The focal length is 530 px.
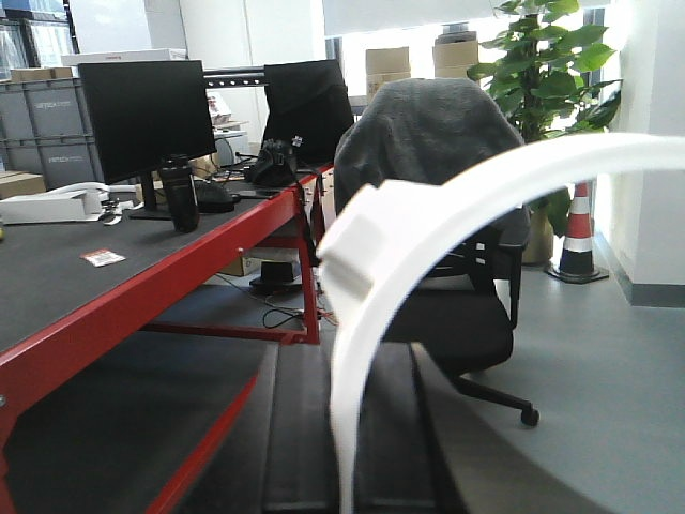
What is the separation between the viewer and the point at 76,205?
167.3 centimetres

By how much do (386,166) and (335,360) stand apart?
68.99 inches

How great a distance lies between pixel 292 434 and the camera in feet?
0.27

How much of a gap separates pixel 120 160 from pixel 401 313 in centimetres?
95.2

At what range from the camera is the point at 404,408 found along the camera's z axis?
0.09 metres

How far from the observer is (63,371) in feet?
3.17

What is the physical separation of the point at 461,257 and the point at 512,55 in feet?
4.50

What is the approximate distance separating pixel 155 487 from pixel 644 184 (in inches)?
83.92

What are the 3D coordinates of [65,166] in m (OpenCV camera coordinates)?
(-1.119, -0.296, 2.160)

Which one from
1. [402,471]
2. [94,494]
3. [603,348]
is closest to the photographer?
[402,471]

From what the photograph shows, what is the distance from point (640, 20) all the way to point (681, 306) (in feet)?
4.07

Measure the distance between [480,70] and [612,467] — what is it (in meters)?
1.89

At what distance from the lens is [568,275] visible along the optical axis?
2.68 m

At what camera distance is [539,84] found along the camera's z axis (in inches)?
102.56

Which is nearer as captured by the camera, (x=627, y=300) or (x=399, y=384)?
(x=399, y=384)

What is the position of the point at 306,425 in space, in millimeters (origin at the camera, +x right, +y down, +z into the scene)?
(-6, 29, 83)

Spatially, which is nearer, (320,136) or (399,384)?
(399,384)

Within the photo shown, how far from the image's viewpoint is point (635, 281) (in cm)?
231.4

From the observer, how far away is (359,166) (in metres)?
1.82

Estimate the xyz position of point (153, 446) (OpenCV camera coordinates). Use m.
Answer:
(-0.641, 0.702, 1.813)

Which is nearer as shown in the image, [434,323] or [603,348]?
[434,323]

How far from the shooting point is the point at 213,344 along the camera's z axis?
2.44m

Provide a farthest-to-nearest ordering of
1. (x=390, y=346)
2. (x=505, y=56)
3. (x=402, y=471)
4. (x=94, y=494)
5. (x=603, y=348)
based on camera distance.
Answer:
(x=505, y=56) → (x=603, y=348) → (x=94, y=494) → (x=390, y=346) → (x=402, y=471)
